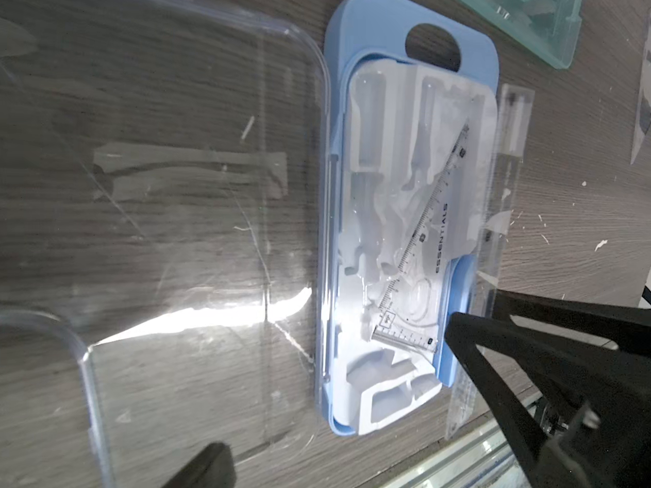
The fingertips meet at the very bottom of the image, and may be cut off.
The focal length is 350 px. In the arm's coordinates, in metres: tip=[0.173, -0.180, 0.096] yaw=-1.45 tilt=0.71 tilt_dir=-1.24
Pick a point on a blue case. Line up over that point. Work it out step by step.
Blue case: pixel (375, 17)
Spot straight below the gripper: (256, 342)
Gap right in the picture ~ 0.055 m
Gap up in the picture ~ 0.122 m
Picture right, in the arm's axes = (cos(yaw), sin(yaw)) = (cos(-1.45), sin(-1.45)) = (0.121, -0.993)
Picture up, in the arm's axes = (-sin(yaw), cos(yaw)) = (0.993, 0.121)
Move = gap right * picture right + gap up * picture up = 0.055 * (0.121, -0.993) + 0.122 * (0.993, 0.121) = (0.128, -0.040) m
Goal = tip + move = (0.173, -0.180) + (0.128, -0.040) = (0.301, -0.220) m
Distance to move = sqrt(0.128**2 + (-0.040)**2) = 0.134 m
Lined up before the move (within 0.02 m)? 0.134 >= 0.02, so no
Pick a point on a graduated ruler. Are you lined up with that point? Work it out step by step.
Graduated ruler: pixel (392, 329)
Spot straight below the gripper: (256, 342)
Gap right in the picture ~ 0.067 m
Gap up in the picture ~ -0.010 m (measured in the arm's xy plane; from this camera angle, the point appears above the landing spot)
Picture right, in the arm's axes = (cos(yaw), sin(yaw)) = (cos(-1.45), sin(-1.45)) = (0.121, -0.993)
Picture up, in the arm's axes = (-sin(yaw), cos(yaw)) = (0.993, 0.121)
Move = gap right * picture right + gap up * picture up = 0.067 * (0.121, -0.993) + (-0.010) * (0.993, 0.121) = (-0.002, -0.068) m
Goal = tip + move = (0.173, -0.180) + (-0.002, -0.068) = (0.171, -0.248) m
Distance to move = sqrt((-0.002)**2 + (-0.068)**2) = 0.068 m
Lined up (within 0.02 m)? 0.068 >= 0.02, so no
